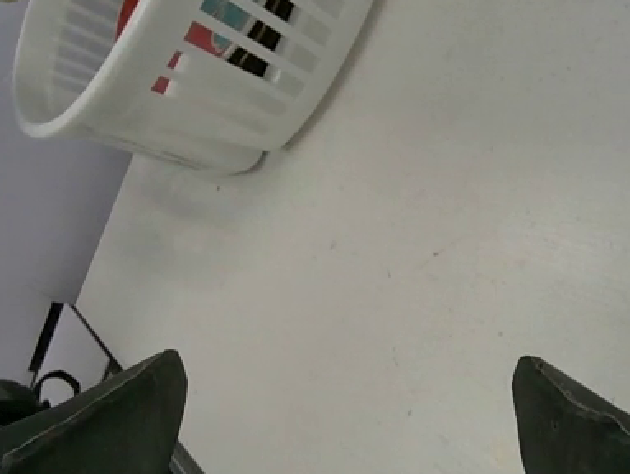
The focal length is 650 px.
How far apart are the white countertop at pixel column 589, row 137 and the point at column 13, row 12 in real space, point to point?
The distance is about 681 mm.

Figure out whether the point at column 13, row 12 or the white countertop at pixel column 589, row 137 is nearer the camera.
Closer: the white countertop at pixel column 589, row 137

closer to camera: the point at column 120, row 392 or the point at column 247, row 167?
It's the point at column 120, row 392.

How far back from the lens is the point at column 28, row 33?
Approximately 691 mm.

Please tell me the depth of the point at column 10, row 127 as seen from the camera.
794 mm.

